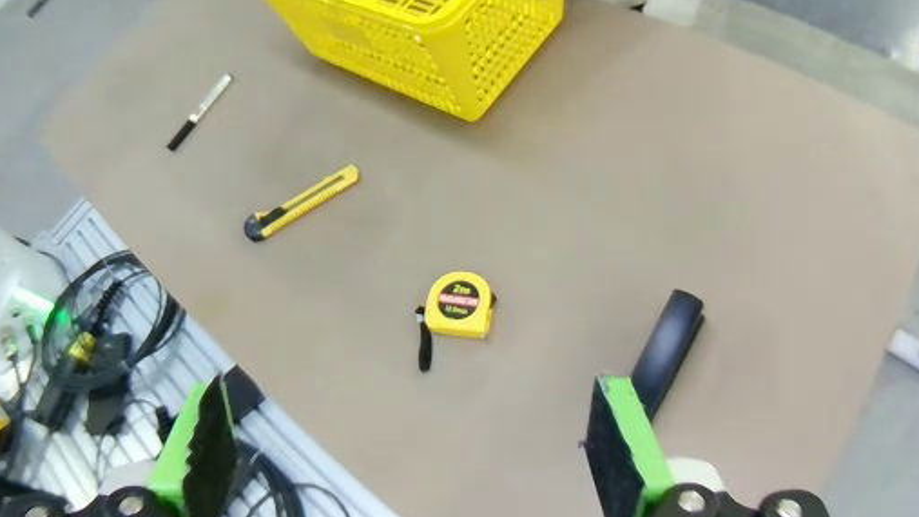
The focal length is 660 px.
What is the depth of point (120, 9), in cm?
299.9
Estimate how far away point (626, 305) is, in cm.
55.3
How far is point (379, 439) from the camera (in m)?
0.554
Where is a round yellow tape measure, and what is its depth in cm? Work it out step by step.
Location: (461, 300)
Endpoints: (421, 331), (492, 290)
Size in pixels = √((492 - 421)² + (331 - 290)²) = 82 px
Real size ≈ 7.6 cm
Depth = focal length · real size / size in pixels = 660 · 7.6 / 82 = 61.2 cm
